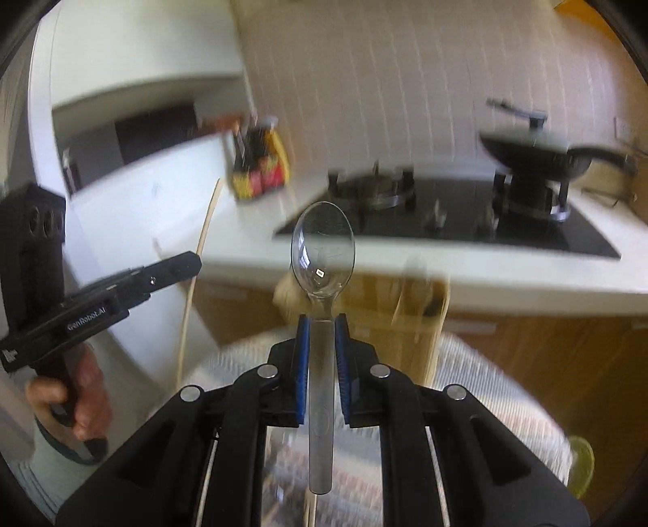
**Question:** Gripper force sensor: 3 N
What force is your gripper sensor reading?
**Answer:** The gripper force sensor reads 3 N.

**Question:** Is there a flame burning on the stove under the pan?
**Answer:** No, none visible

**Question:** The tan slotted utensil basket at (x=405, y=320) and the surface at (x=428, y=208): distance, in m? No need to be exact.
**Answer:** 0.35

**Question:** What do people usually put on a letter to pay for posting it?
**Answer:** A postage stamp

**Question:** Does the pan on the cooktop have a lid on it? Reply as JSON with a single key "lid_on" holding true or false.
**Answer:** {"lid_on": true}

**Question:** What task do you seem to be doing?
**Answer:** Moving a spoon, perhaps to or from the basket

